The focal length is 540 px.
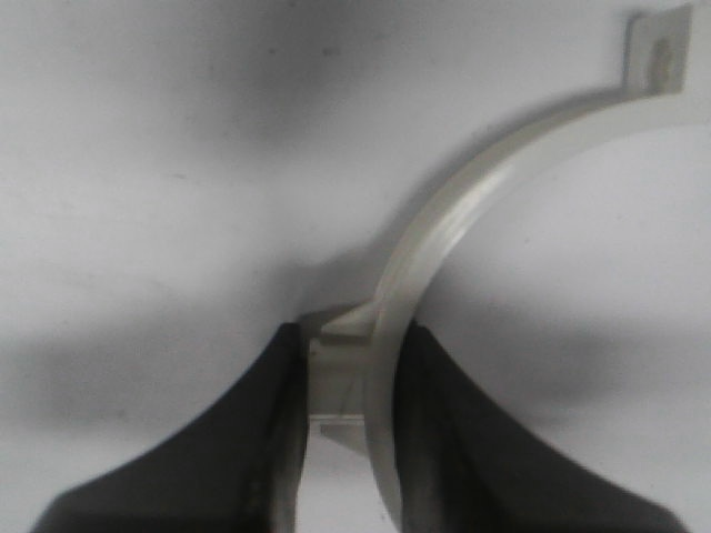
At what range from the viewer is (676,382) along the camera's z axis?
5.54 inches

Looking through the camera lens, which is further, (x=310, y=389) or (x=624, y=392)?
(x=624, y=392)

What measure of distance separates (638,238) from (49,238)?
0.420 ft

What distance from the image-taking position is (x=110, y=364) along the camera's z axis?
0.118 meters

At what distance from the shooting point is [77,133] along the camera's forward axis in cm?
10.5

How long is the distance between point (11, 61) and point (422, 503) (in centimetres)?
10.8

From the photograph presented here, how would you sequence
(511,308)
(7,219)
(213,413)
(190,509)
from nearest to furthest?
(190,509)
(213,413)
(7,219)
(511,308)

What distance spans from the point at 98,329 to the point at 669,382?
138 millimetres

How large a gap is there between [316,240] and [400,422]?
42 mm

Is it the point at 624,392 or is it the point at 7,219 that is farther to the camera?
the point at 624,392

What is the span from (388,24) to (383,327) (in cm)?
6.1

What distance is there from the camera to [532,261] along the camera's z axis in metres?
0.126

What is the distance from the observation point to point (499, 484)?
0.067m

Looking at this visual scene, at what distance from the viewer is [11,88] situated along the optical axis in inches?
3.98

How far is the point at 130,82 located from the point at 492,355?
0.099 m

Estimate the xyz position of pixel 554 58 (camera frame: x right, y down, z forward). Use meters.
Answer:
(0.041, -0.038, 0.113)

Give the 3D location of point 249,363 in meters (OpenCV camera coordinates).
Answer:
(-0.024, 0.027, 0.123)

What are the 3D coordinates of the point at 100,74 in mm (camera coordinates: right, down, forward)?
(-48, -31, 103)

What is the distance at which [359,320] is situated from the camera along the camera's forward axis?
0.117 metres

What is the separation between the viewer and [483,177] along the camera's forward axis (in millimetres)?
110

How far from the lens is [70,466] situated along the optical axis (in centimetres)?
12.4

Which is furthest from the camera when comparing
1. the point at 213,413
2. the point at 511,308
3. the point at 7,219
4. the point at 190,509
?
the point at 511,308

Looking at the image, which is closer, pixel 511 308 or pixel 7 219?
pixel 7 219
